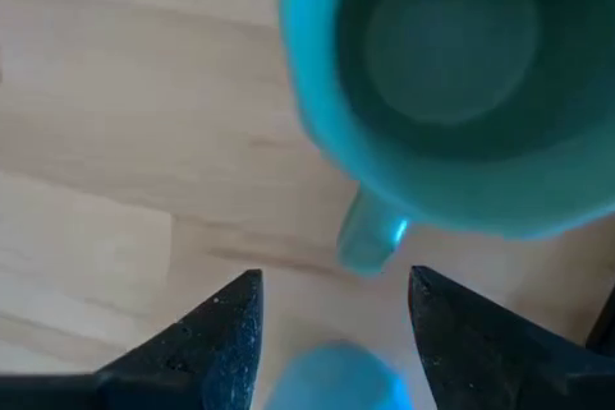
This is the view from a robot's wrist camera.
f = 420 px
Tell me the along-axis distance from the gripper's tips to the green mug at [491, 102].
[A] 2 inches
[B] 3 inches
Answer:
[B] 3 inches
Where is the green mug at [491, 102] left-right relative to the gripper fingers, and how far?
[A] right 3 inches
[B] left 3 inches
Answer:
[A] right 3 inches
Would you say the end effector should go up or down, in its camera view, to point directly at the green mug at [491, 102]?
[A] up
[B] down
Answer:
[A] up
